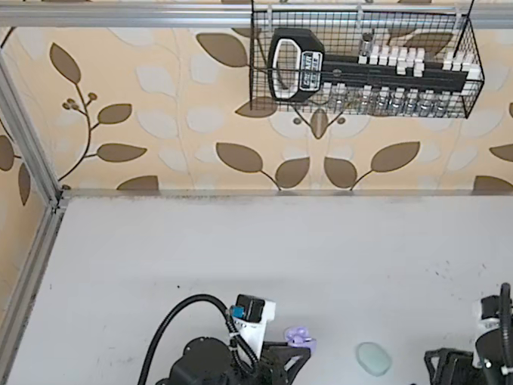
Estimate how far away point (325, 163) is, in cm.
120.3
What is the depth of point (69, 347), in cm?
99.8
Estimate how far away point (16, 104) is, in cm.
107.5
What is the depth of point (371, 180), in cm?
123.7
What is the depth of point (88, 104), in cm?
109.4
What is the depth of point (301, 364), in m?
0.784
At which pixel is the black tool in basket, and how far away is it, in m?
(300, 66), 0.847 m
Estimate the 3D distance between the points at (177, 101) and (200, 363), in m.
0.626
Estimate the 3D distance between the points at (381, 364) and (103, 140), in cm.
71.9
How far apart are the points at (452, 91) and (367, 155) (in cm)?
32.7
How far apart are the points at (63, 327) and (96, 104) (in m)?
0.435
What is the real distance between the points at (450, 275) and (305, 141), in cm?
39.9
